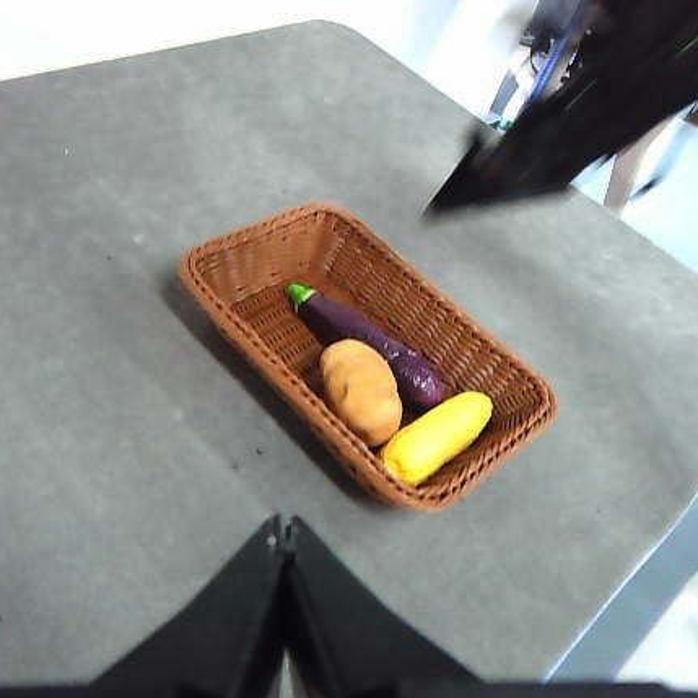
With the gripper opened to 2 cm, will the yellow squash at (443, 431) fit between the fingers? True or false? false
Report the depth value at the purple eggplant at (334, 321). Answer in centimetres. 64.7 cm
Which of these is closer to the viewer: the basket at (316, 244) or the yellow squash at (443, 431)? the yellow squash
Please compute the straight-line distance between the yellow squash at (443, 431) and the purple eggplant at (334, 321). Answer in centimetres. 15.1 cm
